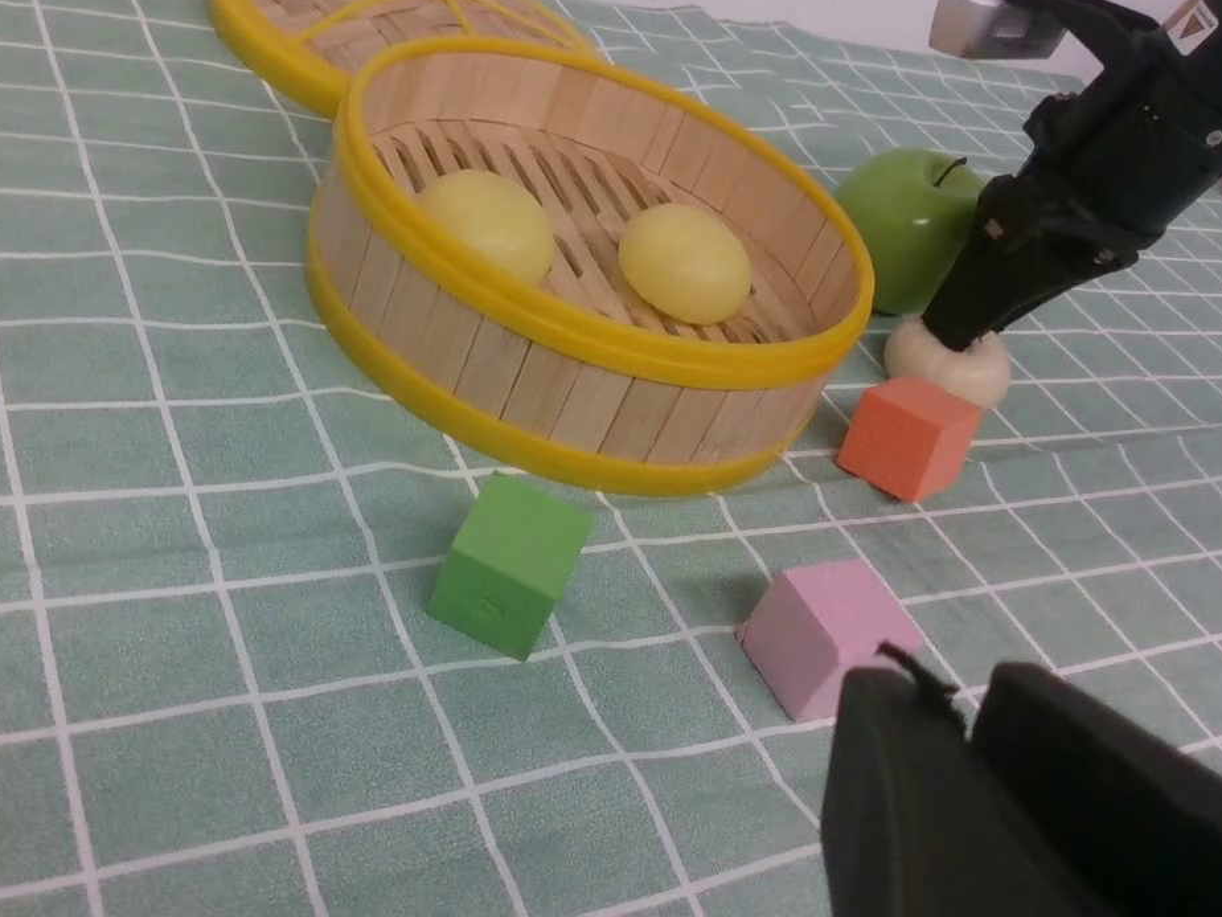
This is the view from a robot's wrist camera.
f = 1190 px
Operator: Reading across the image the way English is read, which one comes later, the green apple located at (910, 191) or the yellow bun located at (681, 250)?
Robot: the green apple
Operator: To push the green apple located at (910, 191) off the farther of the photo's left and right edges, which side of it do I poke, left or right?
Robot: right
